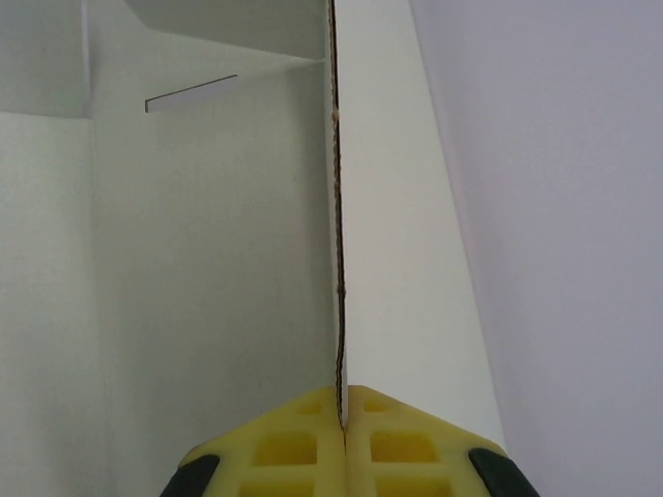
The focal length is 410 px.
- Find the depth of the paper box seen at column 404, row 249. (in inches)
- 14.8 inches
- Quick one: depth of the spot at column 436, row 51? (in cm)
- 47.7 centimetres
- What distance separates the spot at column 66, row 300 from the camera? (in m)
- 0.160 metres
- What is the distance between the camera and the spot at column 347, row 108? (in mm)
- 327 millimetres
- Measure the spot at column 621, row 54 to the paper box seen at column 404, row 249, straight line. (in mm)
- 282 millimetres
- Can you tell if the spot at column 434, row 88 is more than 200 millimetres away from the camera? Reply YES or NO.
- YES
